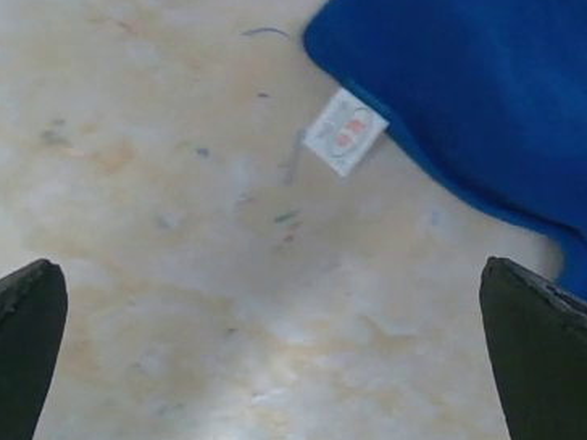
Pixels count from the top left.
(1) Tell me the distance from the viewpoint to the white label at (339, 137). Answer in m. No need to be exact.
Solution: ~0.30m
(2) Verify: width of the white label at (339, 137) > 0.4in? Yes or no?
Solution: yes
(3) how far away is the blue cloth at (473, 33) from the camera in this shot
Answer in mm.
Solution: ~276mm
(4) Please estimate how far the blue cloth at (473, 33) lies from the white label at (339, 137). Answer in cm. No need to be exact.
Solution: ~7cm
